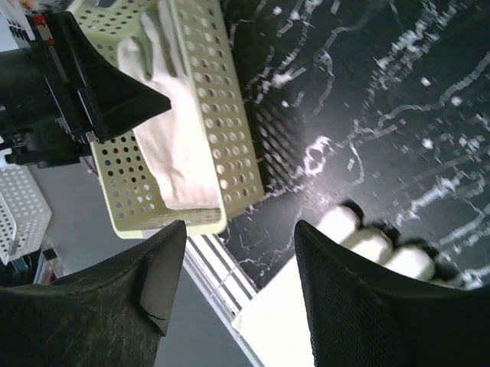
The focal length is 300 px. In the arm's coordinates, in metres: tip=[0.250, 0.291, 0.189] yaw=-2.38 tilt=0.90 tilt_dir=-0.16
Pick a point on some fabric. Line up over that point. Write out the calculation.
Fabric: at (172, 141)
Going straight down, the gripper lands at: (352, 180)
Offset right in the picture ≈ -0.221 m
Offset up in the picture ≈ 0.030 m
Picture right, in the arm's axes = (cos(yaw), sin(yaw)) = (cos(-2.38), sin(-2.38)) = (-0.724, -0.690)
Picture up, in the arm's axes = (-sin(yaw), cos(yaw)) = (0.690, -0.724)
Move = offset right × picture right + offset up × picture up = -0.221 × (-0.724, -0.690) + 0.030 × (0.690, -0.724) = (0.181, 0.131) m
New position = tip + move = (0.250, 0.291) + (0.181, 0.131) = (0.431, 0.422) m
Length of the move = √(0.181² + 0.131²) = 0.223 m
Lined up to begin with (within 0.02 m)? 0.223 ≥ 0.02, so no
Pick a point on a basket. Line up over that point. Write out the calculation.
Basket: at (138, 212)
Going straight down, the gripper lands at: (352, 180)
Offset right in the picture ≈ -0.281 m
Offset up in the picture ≈ -0.070 m
Picture right, in the arm's axes = (cos(yaw), sin(yaw)) = (cos(-2.38), sin(-2.38)) = (-0.724, -0.690)
Picture up, in the arm's axes = (-sin(yaw), cos(yaw)) = (0.690, -0.724)
Move = offset right × picture right + offset up × picture up = -0.281 × (-0.724, -0.690) + (-0.070) × (0.690, -0.724) = (0.155, 0.245) m
New position = tip + move = (0.250, 0.291) + (0.155, 0.245) = (0.405, 0.536) m
Length of the move = √(0.155² + 0.245²) = 0.290 m
Lined up to begin with (within 0.02 m)? 0.290 ≥ 0.02, so no
